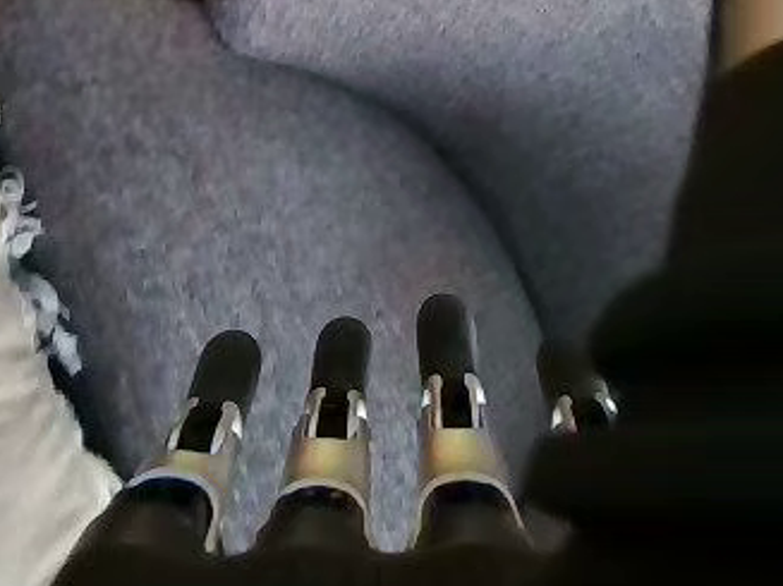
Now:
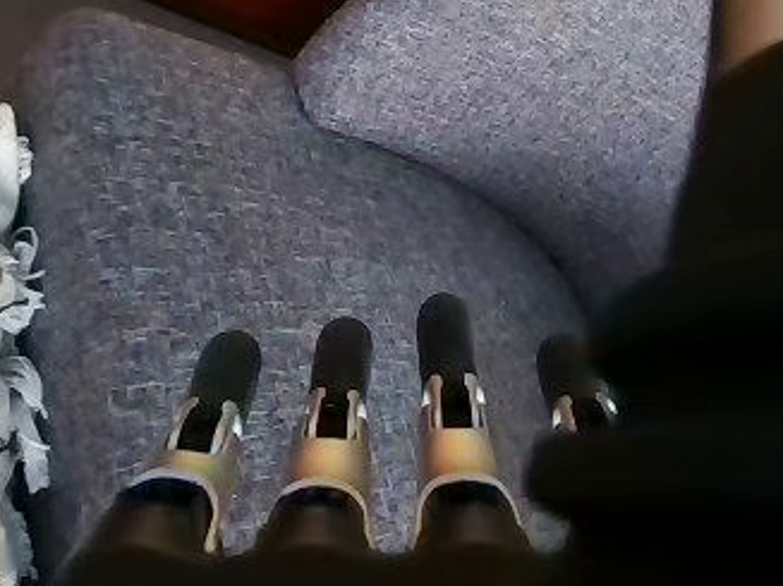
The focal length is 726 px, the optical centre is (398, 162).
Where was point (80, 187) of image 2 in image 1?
[59, 128]
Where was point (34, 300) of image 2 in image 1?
[35, 226]
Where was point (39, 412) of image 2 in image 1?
[61, 313]
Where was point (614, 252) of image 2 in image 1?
[493, 141]
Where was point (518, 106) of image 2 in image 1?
[404, 22]
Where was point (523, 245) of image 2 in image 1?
[412, 139]
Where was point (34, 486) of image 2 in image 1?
[72, 370]
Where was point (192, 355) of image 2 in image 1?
[186, 252]
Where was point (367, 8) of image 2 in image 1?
out of view
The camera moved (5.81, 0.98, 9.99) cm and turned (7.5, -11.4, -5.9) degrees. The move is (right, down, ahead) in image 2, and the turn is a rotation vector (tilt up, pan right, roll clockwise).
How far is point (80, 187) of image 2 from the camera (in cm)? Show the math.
Match in image 1: (59, 128)
Lens distortion: small
With the camera's turn undone = (59, 128) rotated by (-7.5, 11.4, 5.9) degrees = (222, 197)
Disparity in x = 222 - 80 = 142 px
Pixels from centre = 222 - 398 = -176 px
Depth = (focal length * move right - pixels from centre * move ahead) / disparity = (726 * 5.81 - (-176) * 9.99) / 142 = (4218.06 - (-1758.24)) / 142 = 5976.3 / 142 = 42.1 cm
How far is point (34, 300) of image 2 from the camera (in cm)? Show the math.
Match in image 1: (35, 226)
Lens distortion: small
With the camera's turn undone = (35, 226) rotated by (-7.5, 11.4, 5.9) degrees = (188, 286)
Disparity in x = 188 - 34 = 154 px
Pixels from centre = 188 - 398 = -210 px
Depth = (focal length * move right - pixels from centre * move ahead) / disparity = (726 * 5.81 - (-210) * 9.99) / 154 = (4218.06 - (-2097.9)) / 154 = 6315.96 / 154 = 41.0 cm
